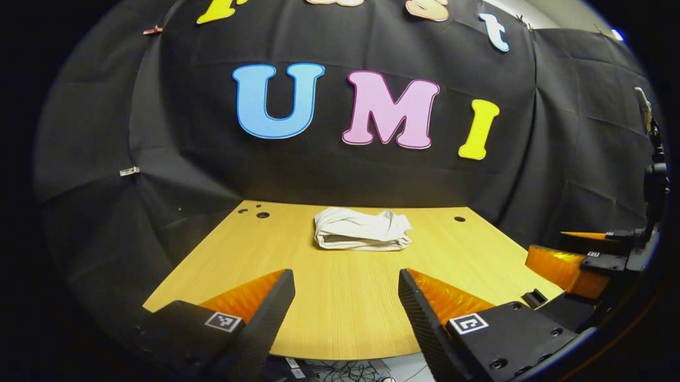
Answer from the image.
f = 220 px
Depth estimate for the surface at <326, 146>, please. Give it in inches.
Approx. 30.5 in
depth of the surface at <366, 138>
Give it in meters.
Approx. 0.753 m
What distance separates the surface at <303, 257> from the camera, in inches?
Approx. 22.7 in
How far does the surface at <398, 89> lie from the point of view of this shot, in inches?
Approx. 26.5 in
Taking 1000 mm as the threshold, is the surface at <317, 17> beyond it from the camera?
No
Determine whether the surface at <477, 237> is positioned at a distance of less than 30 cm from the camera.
No
